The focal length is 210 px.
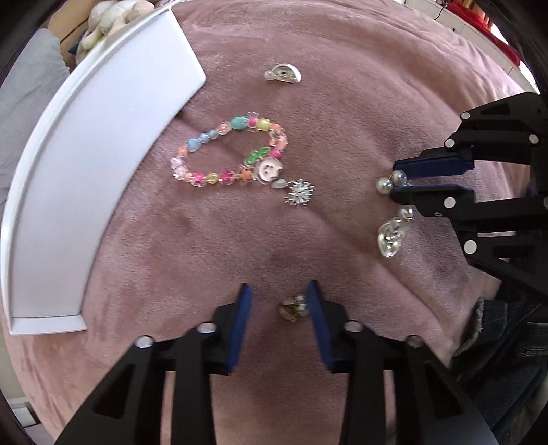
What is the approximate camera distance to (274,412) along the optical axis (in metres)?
0.100

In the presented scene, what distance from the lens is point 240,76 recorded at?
144 millimetres

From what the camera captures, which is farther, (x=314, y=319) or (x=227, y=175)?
(x=227, y=175)

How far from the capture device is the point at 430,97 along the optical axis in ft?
0.403

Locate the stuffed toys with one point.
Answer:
(113, 17)

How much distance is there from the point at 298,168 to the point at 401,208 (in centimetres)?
7.1

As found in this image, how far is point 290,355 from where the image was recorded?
0.355 ft

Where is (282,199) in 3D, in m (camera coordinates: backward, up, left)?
(-0.126, 0.022, -0.004)

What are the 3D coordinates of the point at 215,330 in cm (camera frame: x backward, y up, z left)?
(-7.4, -3.7, 2.4)

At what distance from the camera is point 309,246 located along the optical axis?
12.0cm

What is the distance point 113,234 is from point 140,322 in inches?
2.98

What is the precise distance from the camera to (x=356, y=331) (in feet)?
0.233

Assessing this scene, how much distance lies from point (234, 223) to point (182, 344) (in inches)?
3.06

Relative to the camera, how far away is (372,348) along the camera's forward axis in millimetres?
61

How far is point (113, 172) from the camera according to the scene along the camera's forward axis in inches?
4.81
